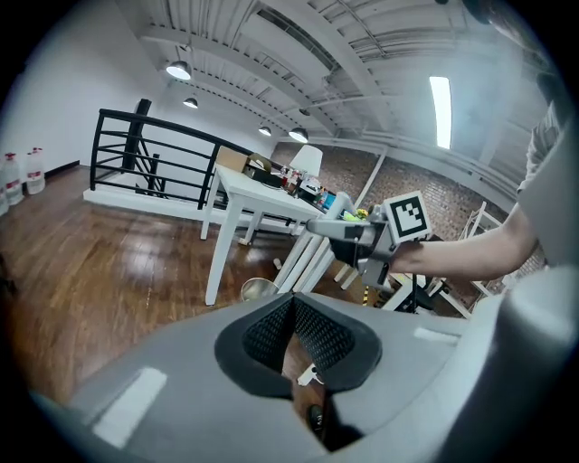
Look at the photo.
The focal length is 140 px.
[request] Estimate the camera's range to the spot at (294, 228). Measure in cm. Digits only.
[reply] 236
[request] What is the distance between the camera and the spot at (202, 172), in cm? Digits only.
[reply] 137
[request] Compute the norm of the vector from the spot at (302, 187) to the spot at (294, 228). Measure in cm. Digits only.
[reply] 117
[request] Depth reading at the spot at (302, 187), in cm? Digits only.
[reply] 126
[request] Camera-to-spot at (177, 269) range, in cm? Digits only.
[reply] 83
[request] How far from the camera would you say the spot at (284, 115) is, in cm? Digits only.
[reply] 426
